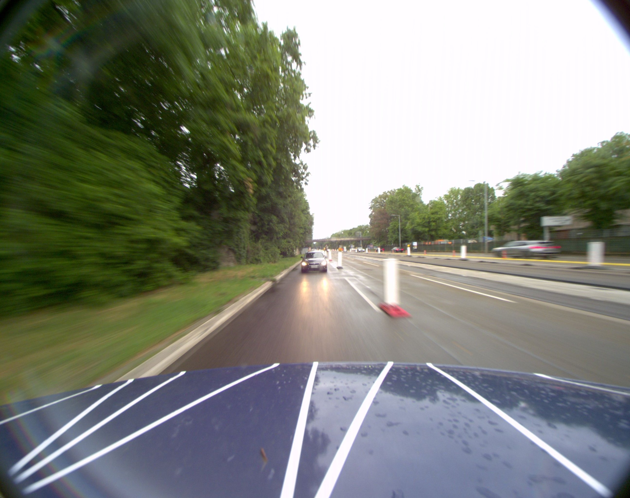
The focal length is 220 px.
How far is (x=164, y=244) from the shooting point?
635 centimetres

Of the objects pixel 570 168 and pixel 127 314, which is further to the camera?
pixel 570 168

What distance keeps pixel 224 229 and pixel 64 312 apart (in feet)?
26.4

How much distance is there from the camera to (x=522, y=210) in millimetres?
26172

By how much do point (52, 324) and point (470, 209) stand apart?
9571 centimetres

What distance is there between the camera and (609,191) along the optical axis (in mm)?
18714

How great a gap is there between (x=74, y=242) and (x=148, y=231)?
4.71ft

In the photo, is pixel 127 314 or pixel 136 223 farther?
pixel 136 223

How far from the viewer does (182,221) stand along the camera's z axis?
10.8 metres

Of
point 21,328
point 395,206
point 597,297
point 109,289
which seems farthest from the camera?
point 395,206

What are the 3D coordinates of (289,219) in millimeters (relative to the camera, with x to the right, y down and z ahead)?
(-3054, -3738, 25598)

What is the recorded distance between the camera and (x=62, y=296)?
16.3 feet

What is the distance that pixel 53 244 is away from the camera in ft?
15.2

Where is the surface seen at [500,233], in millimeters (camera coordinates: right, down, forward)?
(27798, -2760, 33382)

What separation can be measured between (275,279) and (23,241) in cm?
823

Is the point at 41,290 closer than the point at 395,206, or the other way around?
the point at 41,290

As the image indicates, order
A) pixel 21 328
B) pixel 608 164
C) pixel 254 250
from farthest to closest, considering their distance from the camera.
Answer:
pixel 608 164 > pixel 254 250 > pixel 21 328

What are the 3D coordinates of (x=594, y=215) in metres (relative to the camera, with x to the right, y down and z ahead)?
(26.39, -3.39, 20.99)

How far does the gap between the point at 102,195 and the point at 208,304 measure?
368 centimetres

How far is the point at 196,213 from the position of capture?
1170 centimetres

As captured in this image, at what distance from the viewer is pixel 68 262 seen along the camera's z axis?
480cm

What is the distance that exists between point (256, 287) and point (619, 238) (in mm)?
31029

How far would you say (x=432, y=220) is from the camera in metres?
48.9
